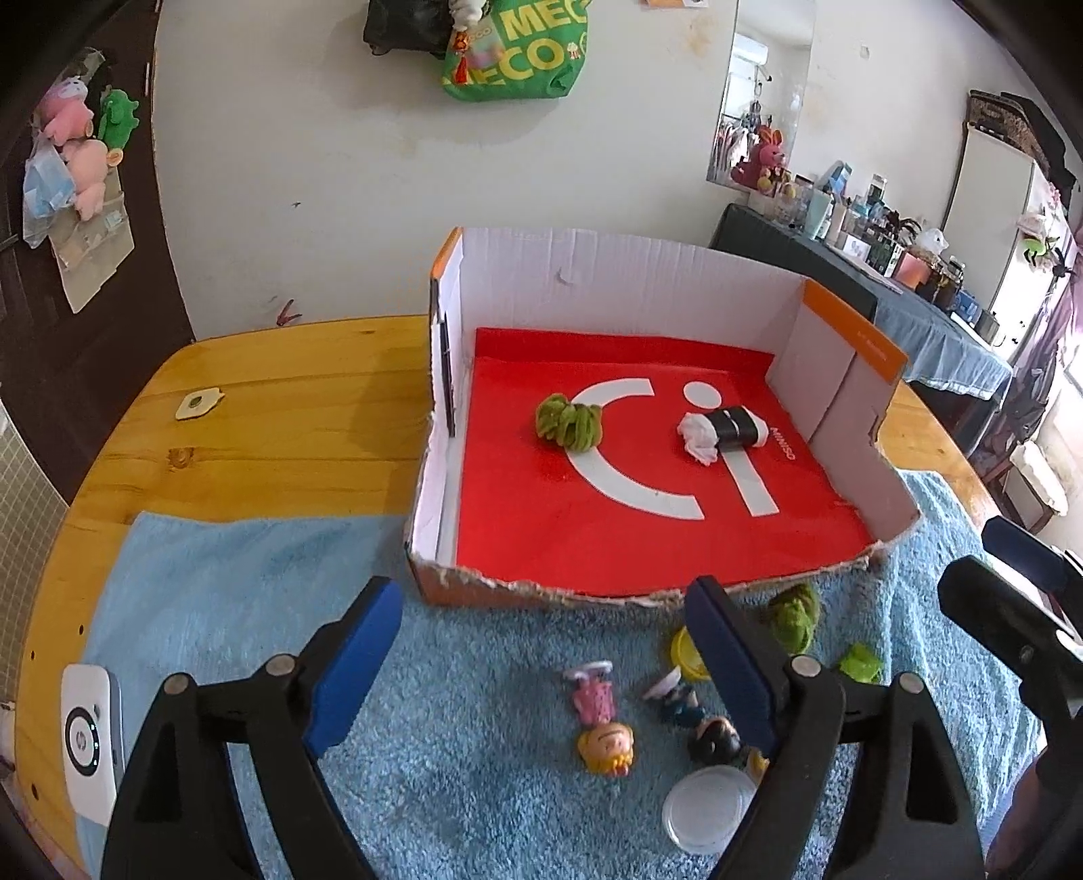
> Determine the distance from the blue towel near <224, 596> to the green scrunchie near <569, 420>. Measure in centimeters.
About 21.9 centimeters.
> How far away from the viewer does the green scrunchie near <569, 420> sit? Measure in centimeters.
About 23.7 centimeters.
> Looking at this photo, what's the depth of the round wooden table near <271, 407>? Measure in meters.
About 0.274 meters.
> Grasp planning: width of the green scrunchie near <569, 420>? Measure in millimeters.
About 28 millimeters.
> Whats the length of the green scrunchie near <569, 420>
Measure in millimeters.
About 41 millimeters.
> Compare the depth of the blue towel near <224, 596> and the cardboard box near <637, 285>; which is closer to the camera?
The blue towel.
